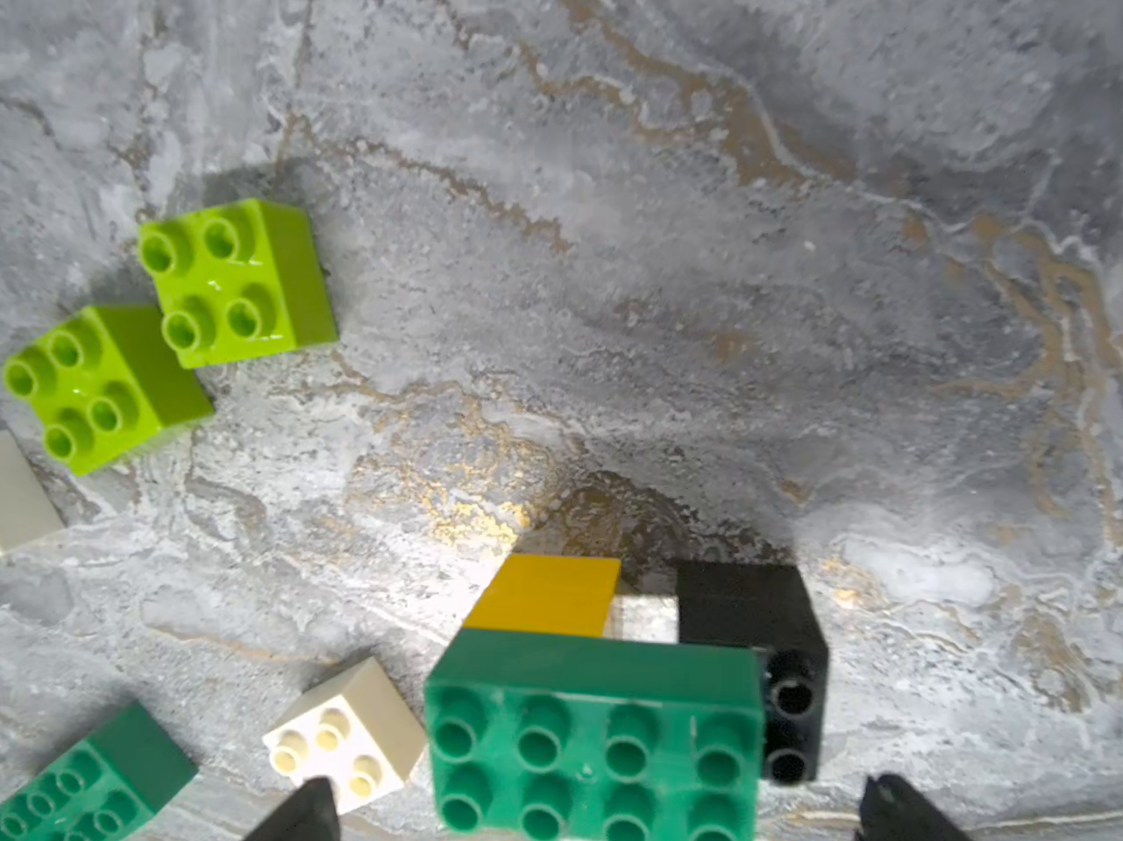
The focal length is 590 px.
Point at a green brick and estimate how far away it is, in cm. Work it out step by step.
Pixel: (590, 738)
Opposite edges: (430, 734), (759, 759)
Apparent size = √((759 - 430)² + (759 - 734)²) = 330 px
Actual size ≈ 5.7 cm
Distance from the camera = focal length × actual size / apparent size = 590 × 5.7 / 330 = 10.2 cm
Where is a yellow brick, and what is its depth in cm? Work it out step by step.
Pixel: (549, 596)
Opposite edges: (485, 590), (612, 598)
Apparent size = √((612 - 485)² + (598 - 590)²) = 127 px
Actual size ≈ 2.9 cm
Distance from the camera = focal length × actual size / apparent size = 590 × 2.9 / 127 = 13.5 cm
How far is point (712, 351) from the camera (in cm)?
14.7
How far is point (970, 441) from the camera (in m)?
0.144
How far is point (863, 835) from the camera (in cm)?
9.9
